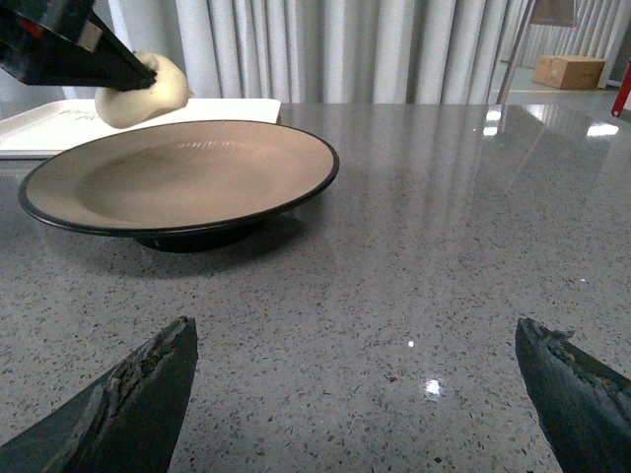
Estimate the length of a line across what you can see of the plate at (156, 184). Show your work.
Real span ≈ 20.3 cm
Edges: (19, 199), (335, 175)
Span in pixels = √((335 − 19)² + (199 − 175)²) = 317 px
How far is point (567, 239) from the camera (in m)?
0.297
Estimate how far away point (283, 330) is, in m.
0.214
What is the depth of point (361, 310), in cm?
22.7
